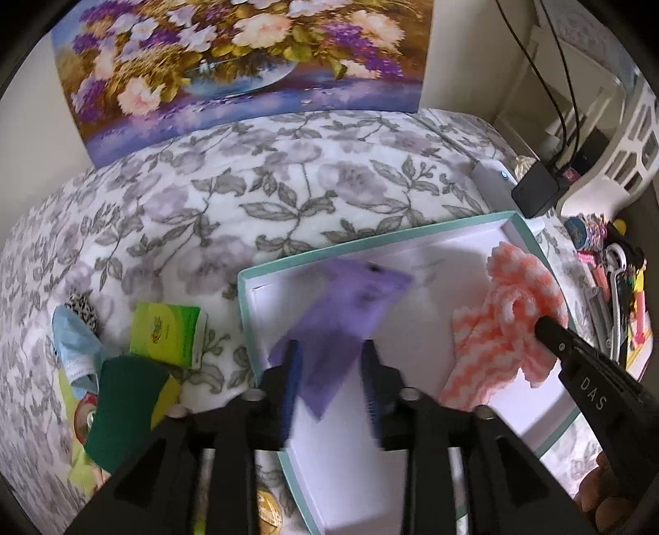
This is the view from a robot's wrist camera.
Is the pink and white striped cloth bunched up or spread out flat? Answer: Bunched up
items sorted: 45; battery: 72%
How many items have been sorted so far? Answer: 45 items
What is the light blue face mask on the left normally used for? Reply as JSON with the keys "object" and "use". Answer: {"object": "face mask", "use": "covering the nose and mouth to limit the spread of germs"}
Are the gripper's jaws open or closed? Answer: Open
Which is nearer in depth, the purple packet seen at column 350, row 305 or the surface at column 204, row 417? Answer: the surface at column 204, row 417
